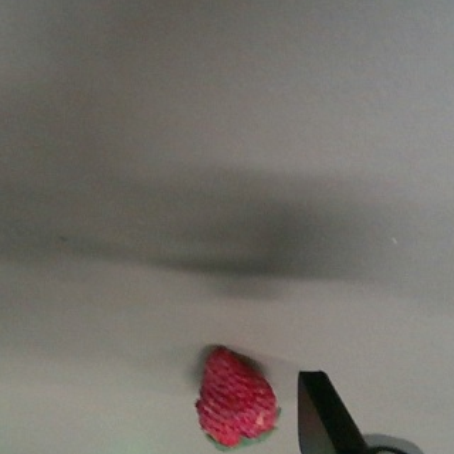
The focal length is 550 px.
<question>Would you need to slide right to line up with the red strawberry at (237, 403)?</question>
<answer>Yes</answer>
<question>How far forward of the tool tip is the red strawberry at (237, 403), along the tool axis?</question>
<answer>About 3.6 centimeters along the axis.</answer>
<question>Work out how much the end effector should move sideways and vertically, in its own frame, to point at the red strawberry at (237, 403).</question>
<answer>The gripper should go 3.5 centimeters right and 2.6 centimeters down.</answer>
